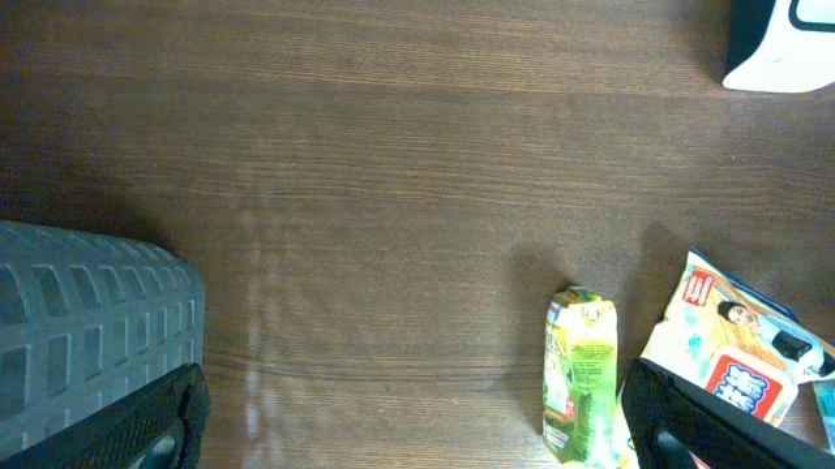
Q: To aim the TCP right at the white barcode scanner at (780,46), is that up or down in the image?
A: Up.
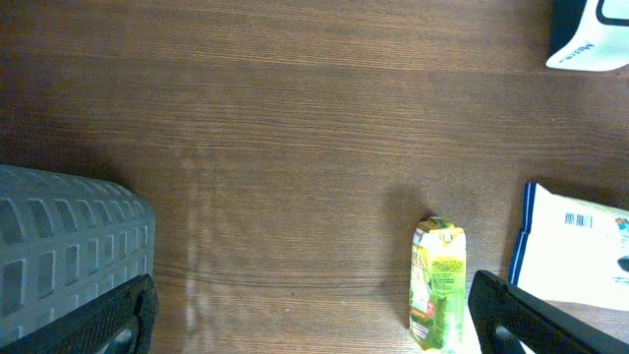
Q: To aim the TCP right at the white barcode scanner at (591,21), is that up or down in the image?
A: Up.
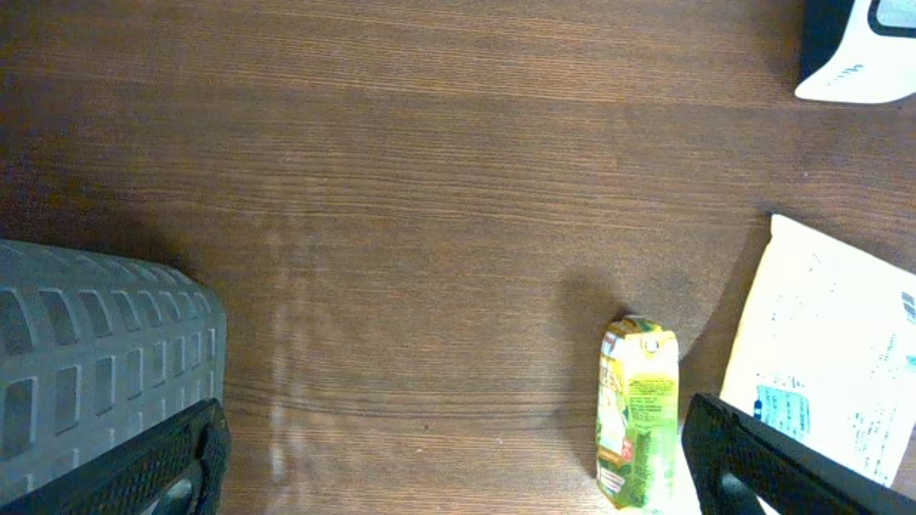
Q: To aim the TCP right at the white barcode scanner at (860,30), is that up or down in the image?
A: Up.
